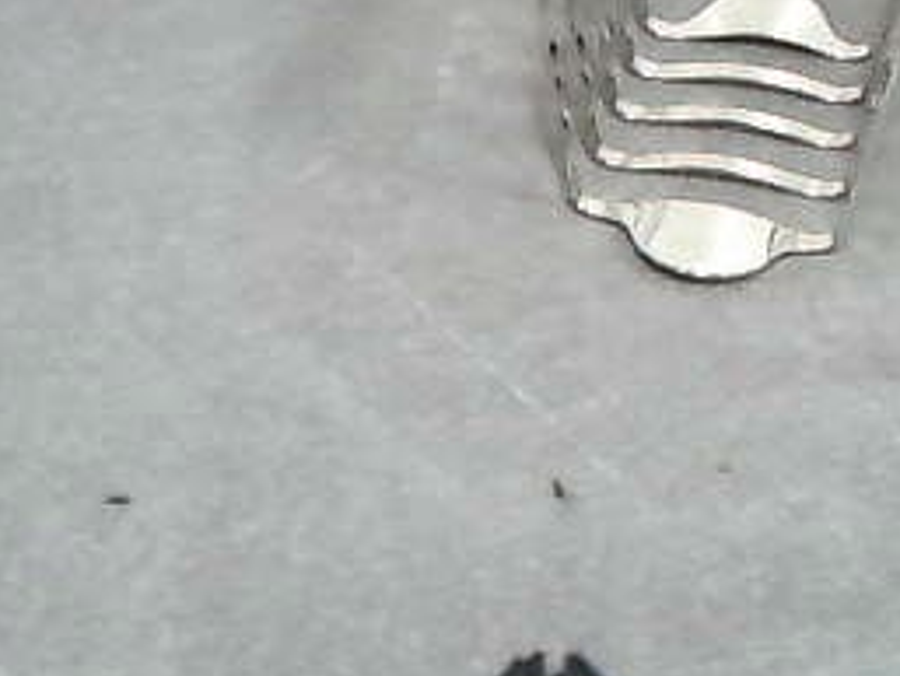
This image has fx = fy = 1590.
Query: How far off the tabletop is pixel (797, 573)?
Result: roughly 0.0 cm
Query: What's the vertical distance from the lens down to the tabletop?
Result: roughly 18.6 cm
